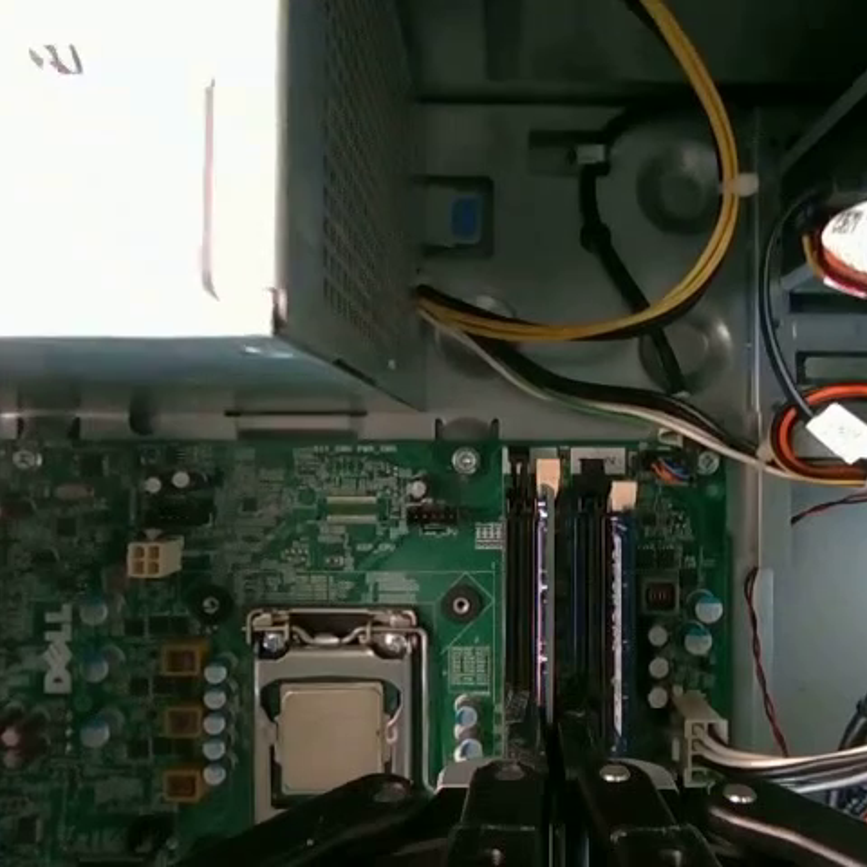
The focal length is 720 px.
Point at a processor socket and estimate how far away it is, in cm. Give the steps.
Position in the image: (329, 734)
Edge pixels: (255, 715), (427, 707)
Size in the image = sqrt((427 - 255)**2 + (715 - 707)**2) = 172 px
Physical size ~ 5.0 cm
Distance from the camera = focal length * physical size / size in the image = 720 * 5.0 / 172 = 20.9 cm
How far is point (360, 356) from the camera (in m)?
0.120
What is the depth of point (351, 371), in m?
0.113
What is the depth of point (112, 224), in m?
0.074
